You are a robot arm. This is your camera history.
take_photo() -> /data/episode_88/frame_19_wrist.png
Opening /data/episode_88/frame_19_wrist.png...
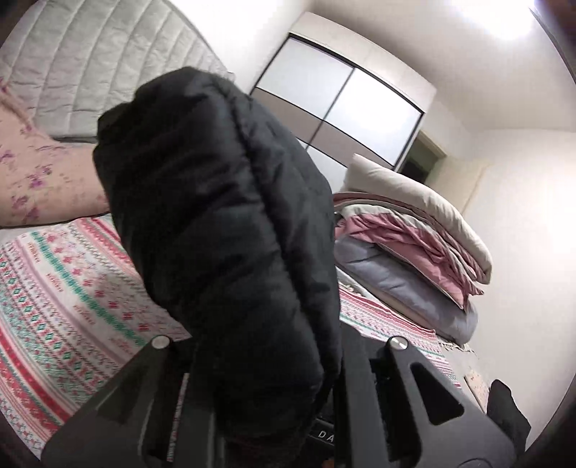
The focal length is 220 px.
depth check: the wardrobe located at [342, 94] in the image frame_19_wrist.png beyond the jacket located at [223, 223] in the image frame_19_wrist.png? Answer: Yes.
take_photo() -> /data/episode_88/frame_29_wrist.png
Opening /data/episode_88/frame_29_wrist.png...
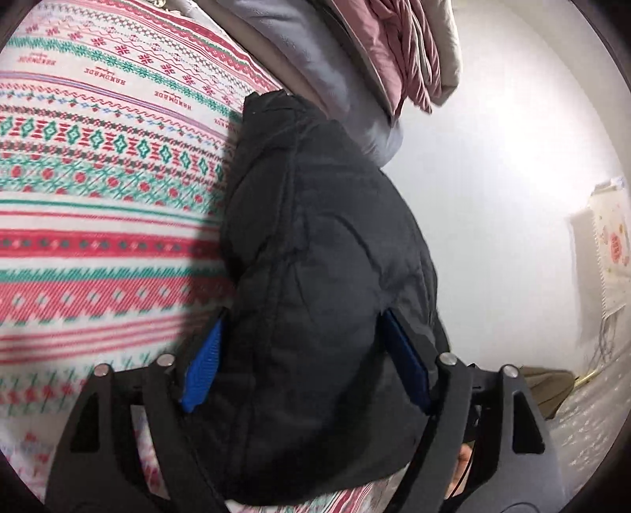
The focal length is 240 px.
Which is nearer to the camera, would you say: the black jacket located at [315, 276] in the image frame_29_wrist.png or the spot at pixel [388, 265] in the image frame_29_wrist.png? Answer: The black jacket located at [315, 276] in the image frame_29_wrist.png.
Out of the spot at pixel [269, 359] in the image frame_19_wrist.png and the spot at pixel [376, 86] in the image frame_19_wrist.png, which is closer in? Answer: The spot at pixel [269, 359] in the image frame_19_wrist.png.
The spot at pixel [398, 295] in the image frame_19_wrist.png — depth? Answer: Around 73cm.
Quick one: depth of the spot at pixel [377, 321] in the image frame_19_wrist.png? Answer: Around 60cm.
